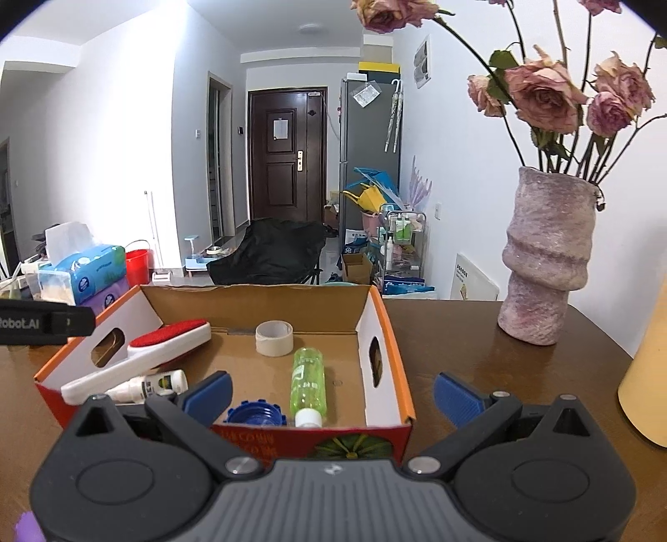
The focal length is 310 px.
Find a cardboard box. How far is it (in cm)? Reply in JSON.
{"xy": [357, 268], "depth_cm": 215.7}
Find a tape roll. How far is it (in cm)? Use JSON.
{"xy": [274, 337], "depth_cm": 35.1}
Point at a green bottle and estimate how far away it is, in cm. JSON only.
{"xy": [309, 396], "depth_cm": 26.1}
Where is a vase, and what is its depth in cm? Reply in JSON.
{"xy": [550, 232], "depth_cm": 31.2}
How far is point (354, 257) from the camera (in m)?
2.38
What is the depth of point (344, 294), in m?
0.39
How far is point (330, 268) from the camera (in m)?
2.79
